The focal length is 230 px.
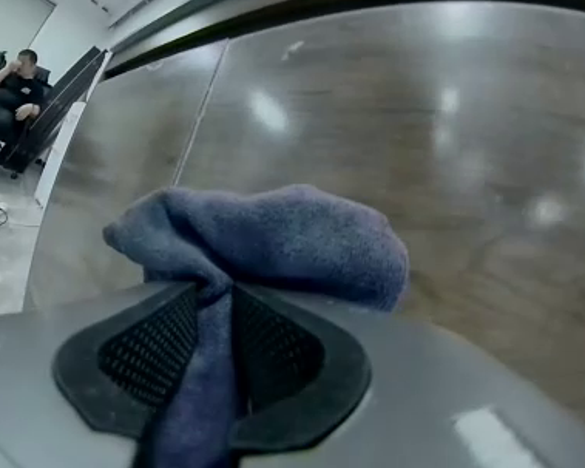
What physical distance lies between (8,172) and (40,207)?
0.91m

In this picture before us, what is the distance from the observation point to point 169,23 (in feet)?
0.66

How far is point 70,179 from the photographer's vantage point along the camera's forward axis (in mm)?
249

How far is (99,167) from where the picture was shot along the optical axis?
0.21 metres

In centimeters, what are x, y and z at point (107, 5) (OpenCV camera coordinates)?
(-248.5, -320.7, 151.9)

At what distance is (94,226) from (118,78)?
254 mm

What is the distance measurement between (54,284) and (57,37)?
153.05 inches

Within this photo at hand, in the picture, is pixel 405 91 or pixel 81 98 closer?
pixel 405 91

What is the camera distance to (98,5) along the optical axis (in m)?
1.47

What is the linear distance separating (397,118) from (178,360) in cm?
14.6

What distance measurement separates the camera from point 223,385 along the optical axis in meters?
0.11

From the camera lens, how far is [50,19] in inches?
41.27

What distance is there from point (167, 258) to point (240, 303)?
38mm

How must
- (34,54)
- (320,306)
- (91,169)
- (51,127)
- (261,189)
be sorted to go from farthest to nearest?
(51,127) → (34,54) → (91,169) → (261,189) → (320,306)

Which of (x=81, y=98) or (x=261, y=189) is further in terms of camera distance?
(x=81, y=98)

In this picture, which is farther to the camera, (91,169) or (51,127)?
(51,127)

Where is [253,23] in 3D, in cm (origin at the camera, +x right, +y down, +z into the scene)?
(-2.2, -18.0, 14.8)

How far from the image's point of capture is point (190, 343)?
10.1 cm

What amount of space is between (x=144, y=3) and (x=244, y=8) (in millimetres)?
3364

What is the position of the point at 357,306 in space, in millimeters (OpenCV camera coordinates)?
(25, 27, 92)

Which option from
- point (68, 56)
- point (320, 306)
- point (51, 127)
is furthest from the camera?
point (68, 56)

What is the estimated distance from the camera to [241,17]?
149 millimetres

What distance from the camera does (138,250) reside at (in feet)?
0.32
